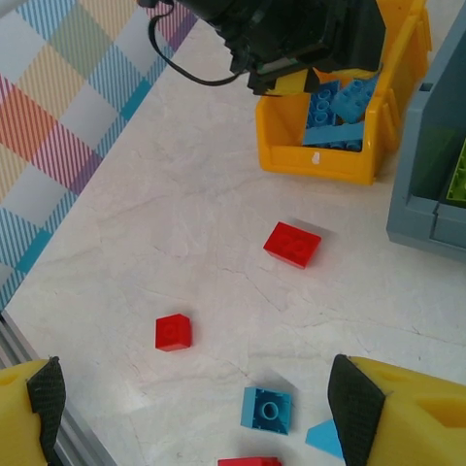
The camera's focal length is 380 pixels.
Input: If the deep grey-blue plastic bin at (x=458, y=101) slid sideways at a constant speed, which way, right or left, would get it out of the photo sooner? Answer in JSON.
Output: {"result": "right"}
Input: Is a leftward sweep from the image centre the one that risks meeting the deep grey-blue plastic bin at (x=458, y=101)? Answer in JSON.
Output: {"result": "no"}
